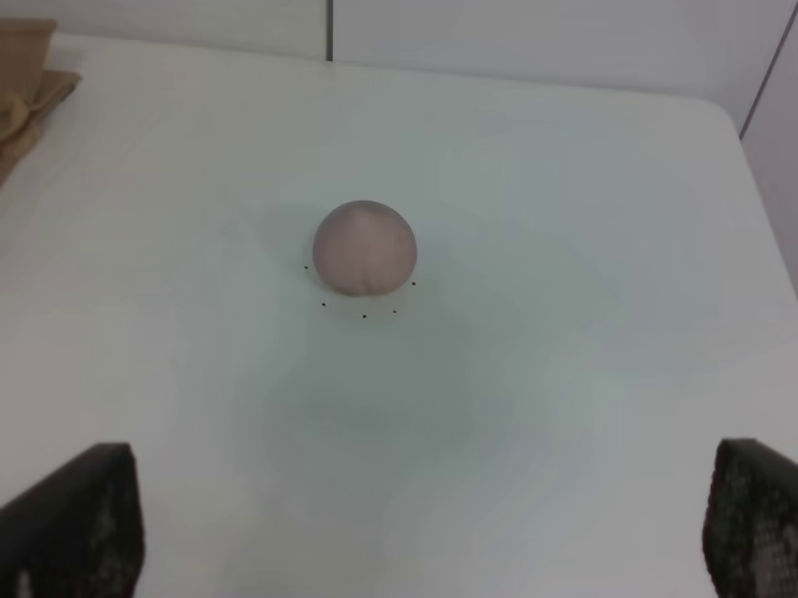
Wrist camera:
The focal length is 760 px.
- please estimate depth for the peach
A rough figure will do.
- Depth: 480 mm.
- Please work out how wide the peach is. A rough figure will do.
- Something like 67 mm.
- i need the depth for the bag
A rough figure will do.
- Its depth is about 609 mm.
